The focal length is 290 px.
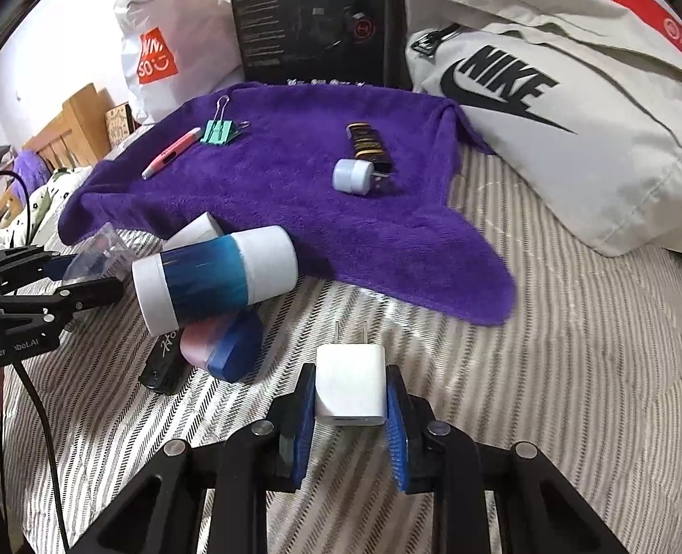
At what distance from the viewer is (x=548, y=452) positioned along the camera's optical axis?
9.4 cm

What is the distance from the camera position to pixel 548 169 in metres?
0.168

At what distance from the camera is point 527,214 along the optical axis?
187 mm

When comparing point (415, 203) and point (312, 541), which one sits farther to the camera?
point (415, 203)

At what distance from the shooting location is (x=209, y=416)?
118 mm

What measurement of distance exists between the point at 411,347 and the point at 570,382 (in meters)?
0.094

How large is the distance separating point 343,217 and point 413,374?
0.080 m

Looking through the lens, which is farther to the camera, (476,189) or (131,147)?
(131,147)

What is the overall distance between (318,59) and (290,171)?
21.2 cm

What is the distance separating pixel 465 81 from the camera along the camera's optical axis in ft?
0.659

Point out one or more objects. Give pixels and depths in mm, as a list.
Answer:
- white plug charger [350, 389]: 97 mm
- blue-and-white cylinder [217, 276]: 117 mm

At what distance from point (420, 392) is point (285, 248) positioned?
0.091 meters

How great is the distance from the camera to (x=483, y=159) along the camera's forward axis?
0.760 feet

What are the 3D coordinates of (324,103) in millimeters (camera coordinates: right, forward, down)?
(-19, 272, -187)

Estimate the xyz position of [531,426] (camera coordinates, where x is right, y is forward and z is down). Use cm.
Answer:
(9.1, 10.3, 7.0)

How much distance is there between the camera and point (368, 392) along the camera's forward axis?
96 millimetres

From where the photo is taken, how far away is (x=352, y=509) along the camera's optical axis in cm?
9.1

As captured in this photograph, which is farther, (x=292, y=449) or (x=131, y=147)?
(x=131, y=147)
